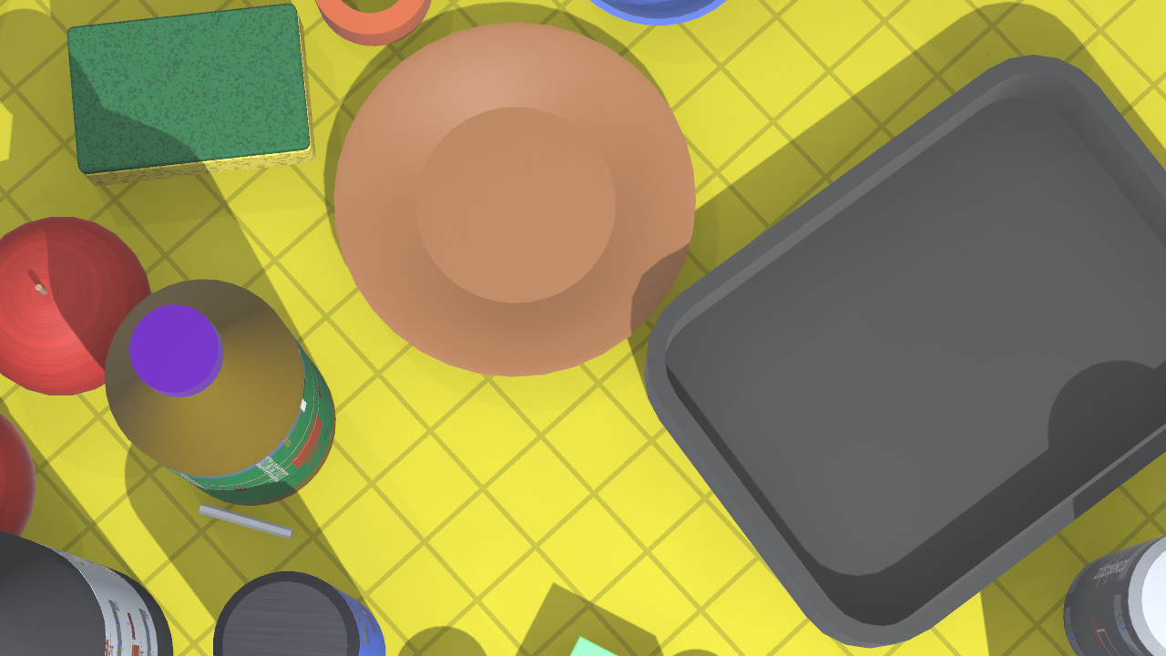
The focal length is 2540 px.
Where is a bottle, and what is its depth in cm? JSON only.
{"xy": [219, 393], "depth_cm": 88.2}
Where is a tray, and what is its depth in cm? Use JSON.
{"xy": [932, 353], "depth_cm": 106.2}
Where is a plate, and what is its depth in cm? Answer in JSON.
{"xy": [515, 199], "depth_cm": 107.1}
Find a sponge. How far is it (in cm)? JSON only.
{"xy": [190, 95], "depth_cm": 105.1}
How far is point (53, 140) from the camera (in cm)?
107.9
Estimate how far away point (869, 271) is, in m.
1.067
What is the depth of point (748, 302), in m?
1.065
